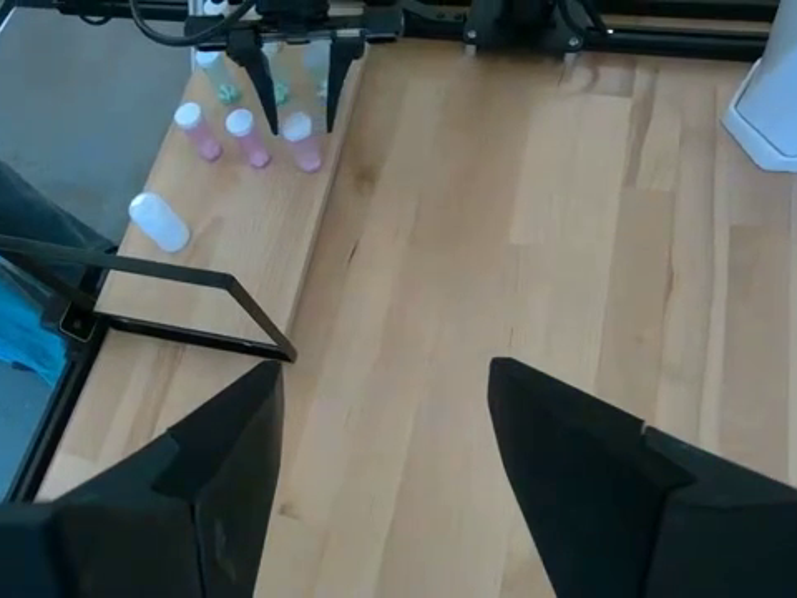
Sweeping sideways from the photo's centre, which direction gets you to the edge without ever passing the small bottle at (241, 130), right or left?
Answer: Right
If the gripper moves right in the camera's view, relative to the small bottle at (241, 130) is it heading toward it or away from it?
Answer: Away from it
